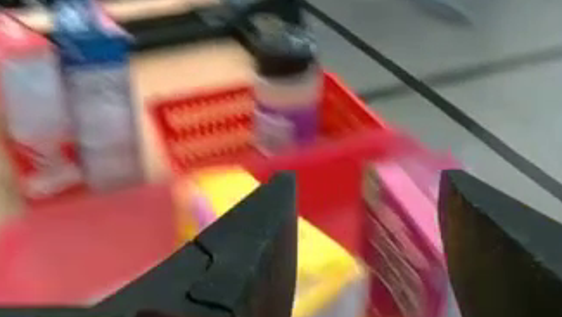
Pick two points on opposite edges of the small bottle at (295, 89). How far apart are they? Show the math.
Real span ~ 4.6 cm
Edge pixels: (254, 90), (319, 89)
Apparent span = sqrt((319 - 254)**2 + (90 - 89)**2) = 65 px
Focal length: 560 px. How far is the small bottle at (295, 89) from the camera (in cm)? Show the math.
Depth = focal length * real span / apparent span = 560 * 4.6 / 65 = 39.6 cm
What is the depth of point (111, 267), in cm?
32.2
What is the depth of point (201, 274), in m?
0.07
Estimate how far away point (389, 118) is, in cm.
213.2
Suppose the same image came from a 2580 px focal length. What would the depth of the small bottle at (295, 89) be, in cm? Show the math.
Depth = focal length * real span / apparent span = 2580 * 4.6 / 65 = 182.6 cm
